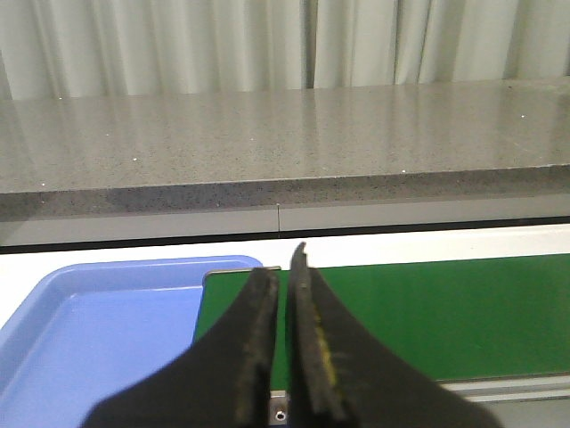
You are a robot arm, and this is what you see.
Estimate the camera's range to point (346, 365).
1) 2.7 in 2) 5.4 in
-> 1
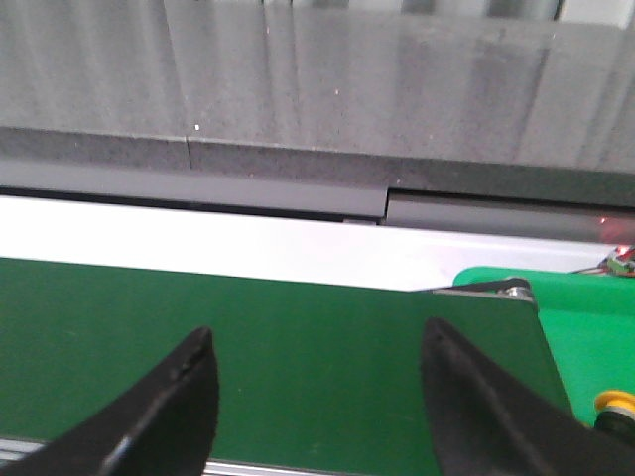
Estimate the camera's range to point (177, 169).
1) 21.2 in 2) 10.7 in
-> 1
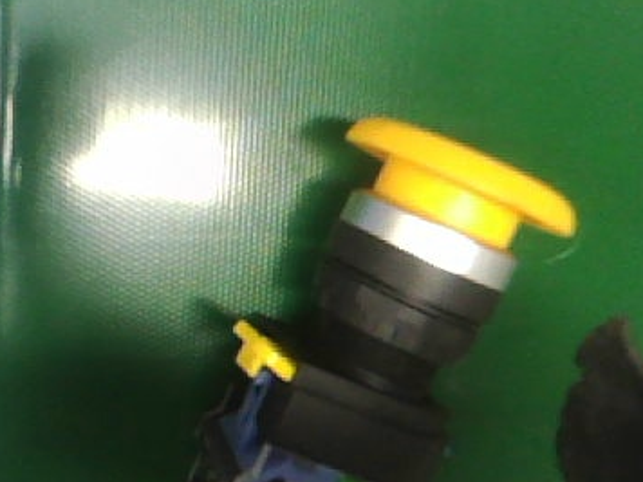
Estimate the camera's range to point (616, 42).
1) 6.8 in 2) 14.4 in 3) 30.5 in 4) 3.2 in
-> 1
